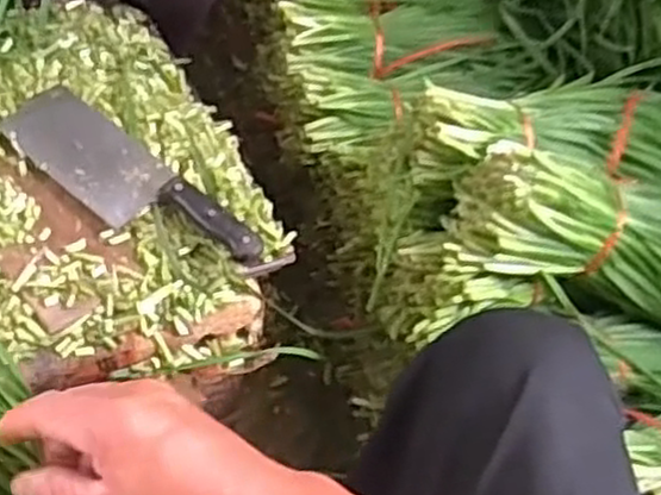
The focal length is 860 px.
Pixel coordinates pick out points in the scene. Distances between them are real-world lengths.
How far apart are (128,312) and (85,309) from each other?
0.038 meters

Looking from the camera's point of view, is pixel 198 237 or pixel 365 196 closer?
pixel 198 237

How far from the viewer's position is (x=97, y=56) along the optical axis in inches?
35.64

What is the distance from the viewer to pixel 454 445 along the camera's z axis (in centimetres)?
54.8

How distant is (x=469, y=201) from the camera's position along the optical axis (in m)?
0.820

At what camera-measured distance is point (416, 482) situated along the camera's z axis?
21.74 inches

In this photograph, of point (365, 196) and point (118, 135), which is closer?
point (118, 135)

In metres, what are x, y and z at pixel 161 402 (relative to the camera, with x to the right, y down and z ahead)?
(-0.077, 0.071, 0.387)

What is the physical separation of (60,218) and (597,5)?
679 mm

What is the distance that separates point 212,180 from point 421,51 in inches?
15.34

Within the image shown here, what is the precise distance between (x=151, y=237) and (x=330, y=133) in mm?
299

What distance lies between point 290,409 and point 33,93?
0.459 m

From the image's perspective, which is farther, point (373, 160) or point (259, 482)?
point (373, 160)

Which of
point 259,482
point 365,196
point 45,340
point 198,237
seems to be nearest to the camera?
point 259,482

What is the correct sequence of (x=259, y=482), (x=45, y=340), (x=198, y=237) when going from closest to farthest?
(x=259, y=482) < (x=45, y=340) < (x=198, y=237)

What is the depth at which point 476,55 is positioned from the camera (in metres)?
1.119

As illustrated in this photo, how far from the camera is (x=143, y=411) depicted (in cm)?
38.1

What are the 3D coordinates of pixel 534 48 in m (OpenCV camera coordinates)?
(0.225, -0.230, 1.136)

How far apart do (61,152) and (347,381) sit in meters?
0.440

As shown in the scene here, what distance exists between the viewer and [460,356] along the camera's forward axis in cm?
55.7

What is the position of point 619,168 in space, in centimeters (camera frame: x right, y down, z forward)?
(25.6, -6.9, 90.2)

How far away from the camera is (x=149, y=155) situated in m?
0.814

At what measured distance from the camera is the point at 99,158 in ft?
2.647
